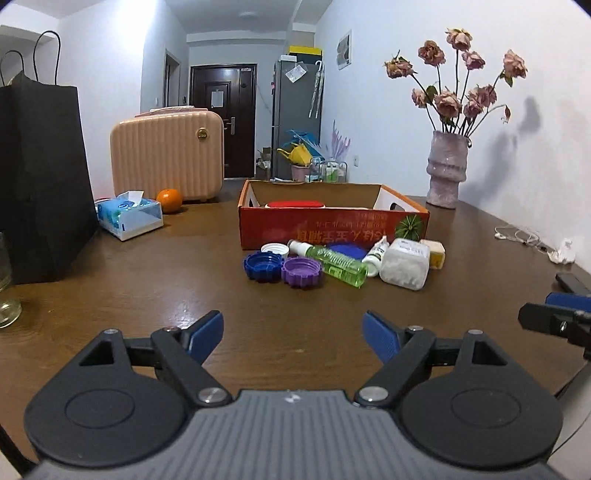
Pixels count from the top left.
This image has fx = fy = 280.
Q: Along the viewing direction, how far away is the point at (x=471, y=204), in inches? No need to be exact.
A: 35
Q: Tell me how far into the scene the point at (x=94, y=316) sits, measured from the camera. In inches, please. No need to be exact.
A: 10
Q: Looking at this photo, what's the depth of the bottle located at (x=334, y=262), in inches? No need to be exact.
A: 14
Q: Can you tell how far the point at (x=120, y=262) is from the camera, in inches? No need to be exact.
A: 15
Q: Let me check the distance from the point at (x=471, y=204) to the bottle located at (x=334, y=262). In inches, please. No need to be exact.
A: 33
